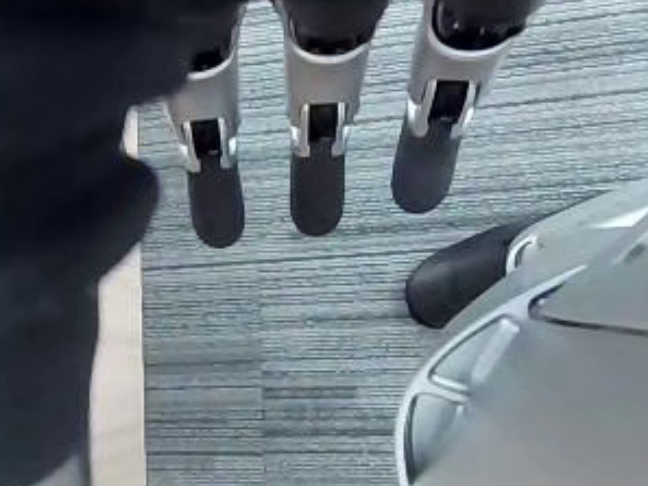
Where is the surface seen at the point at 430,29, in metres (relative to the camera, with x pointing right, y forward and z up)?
(0.020, 0.146, 0.041)

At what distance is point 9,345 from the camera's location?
0.045 meters

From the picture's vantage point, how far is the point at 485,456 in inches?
5.14

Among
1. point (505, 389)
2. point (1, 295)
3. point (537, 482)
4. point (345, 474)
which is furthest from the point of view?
point (345, 474)

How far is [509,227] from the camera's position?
59.6 centimetres

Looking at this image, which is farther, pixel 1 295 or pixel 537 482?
pixel 537 482

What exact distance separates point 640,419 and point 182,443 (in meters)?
0.543

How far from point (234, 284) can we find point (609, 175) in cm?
32.9

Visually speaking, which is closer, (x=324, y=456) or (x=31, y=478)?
(x=31, y=478)

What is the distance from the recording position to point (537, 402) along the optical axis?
0.140 m

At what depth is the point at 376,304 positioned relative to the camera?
0.607 m

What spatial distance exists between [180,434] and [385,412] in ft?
0.645

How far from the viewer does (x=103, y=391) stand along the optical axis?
1.820 ft

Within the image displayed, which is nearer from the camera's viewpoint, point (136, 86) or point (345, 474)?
point (136, 86)

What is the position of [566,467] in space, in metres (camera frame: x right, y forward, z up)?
(0.042, 0.117, -0.040)

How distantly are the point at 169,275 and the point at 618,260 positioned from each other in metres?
0.499

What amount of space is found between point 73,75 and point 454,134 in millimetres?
144

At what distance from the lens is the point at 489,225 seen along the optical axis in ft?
1.992

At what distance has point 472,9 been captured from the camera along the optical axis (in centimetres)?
12.4

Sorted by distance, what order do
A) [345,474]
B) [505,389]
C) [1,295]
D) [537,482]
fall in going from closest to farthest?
[1,295], [537,482], [505,389], [345,474]

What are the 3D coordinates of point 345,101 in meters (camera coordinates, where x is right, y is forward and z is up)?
(0.005, 0.173, 0.033)

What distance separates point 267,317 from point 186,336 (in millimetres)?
82

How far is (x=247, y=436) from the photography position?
597 millimetres
